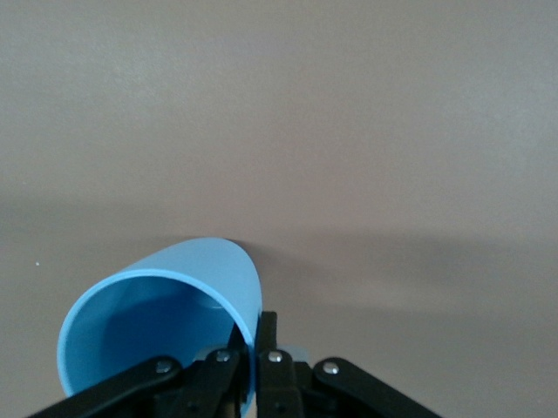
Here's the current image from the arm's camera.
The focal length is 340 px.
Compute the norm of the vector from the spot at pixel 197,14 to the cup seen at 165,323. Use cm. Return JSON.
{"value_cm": 18.6}
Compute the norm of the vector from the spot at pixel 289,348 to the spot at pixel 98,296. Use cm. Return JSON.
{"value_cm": 13.4}
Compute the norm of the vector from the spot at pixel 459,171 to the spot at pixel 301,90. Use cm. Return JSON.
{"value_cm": 11.2}
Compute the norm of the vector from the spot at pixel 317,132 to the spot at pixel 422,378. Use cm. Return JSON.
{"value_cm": 18.3}
